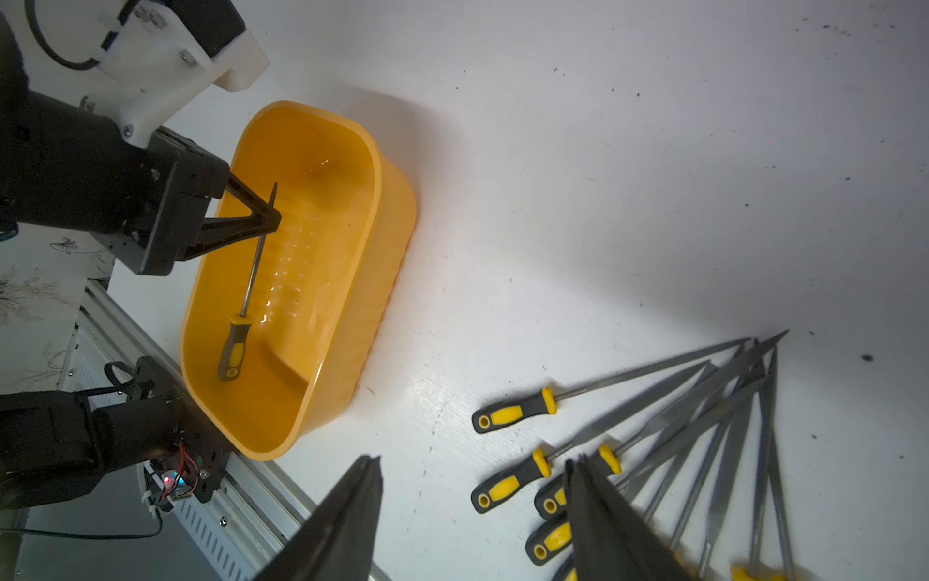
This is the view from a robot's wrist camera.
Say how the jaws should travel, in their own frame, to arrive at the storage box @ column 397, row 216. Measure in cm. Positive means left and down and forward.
5.4, -2.3, 18.1
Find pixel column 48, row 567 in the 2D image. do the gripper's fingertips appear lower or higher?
higher
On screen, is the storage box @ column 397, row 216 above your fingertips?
yes
